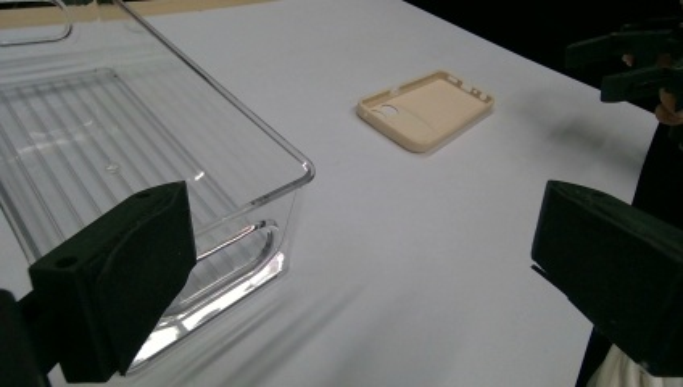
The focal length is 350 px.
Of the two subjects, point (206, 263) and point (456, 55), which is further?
point (456, 55)

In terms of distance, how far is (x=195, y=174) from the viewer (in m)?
0.236

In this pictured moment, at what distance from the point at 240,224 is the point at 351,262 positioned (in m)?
0.094

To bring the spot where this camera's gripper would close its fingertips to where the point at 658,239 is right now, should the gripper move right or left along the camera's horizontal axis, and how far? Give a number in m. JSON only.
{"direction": "right", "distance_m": 0.048}

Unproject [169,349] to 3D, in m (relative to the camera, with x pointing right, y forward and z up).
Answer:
(-0.077, 0.157, -0.070)

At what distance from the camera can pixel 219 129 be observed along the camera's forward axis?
0.276 m

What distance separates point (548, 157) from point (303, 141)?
0.252 metres

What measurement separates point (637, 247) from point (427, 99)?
0.345 metres

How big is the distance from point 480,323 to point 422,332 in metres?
0.038

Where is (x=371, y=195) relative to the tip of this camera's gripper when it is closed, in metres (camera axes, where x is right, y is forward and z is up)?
(0.012, 0.147, 0.000)

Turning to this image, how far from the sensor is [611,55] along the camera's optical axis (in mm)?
355

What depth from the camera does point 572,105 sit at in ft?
1.544

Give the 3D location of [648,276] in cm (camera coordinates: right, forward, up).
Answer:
(5.6, 6.3, -1.5)

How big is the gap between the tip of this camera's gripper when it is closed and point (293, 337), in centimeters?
9.9

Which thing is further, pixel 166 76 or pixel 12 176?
pixel 166 76

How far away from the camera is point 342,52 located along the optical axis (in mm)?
430

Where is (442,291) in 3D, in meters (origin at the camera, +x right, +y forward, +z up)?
(0.061, 0.212, -0.059)

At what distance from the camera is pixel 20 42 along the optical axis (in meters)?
0.302

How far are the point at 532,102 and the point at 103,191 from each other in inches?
18.50

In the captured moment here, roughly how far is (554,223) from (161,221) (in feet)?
0.292

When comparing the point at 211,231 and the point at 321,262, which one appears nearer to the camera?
the point at 211,231

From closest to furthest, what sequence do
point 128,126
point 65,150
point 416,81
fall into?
point 65,150, point 128,126, point 416,81

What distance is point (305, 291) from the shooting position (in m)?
0.193

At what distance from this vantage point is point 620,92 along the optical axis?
29.2 cm

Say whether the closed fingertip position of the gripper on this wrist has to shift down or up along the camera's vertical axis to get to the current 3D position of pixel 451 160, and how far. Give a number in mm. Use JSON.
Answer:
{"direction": "up", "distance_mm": 32}

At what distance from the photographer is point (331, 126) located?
1.020ft

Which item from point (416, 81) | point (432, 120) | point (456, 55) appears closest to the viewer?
point (432, 120)
